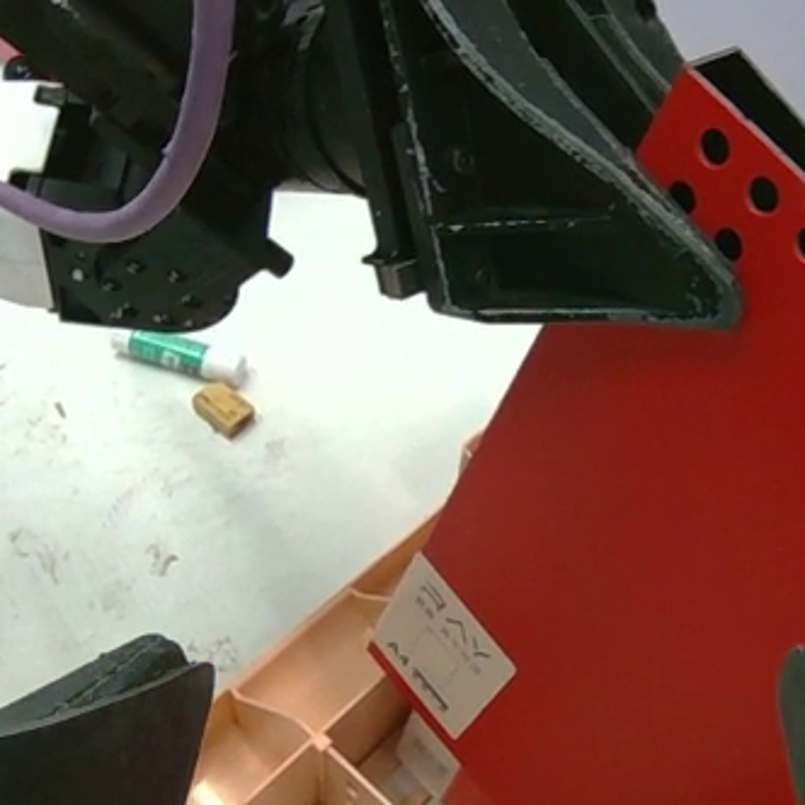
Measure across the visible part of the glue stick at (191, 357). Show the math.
Actual size ≈ 8.4 cm
Opposite edges: (111, 339), (249, 370)
Apparent size = sqrt((249 - 111)^2 + (370 - 339)^2) = 141 px
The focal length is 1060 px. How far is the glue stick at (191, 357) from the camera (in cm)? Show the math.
Depth = focal length * actual size / apparent size = 1060 * 8.4 / 141 = 63.1 cm
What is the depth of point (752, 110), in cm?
23.0
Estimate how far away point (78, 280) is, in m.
0.357
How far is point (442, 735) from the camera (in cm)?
43.8
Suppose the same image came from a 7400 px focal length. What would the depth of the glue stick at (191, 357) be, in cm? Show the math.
Depth = focal length * actual size / apparent size = 7400 * 8.4 / 141 = 440.9 cm
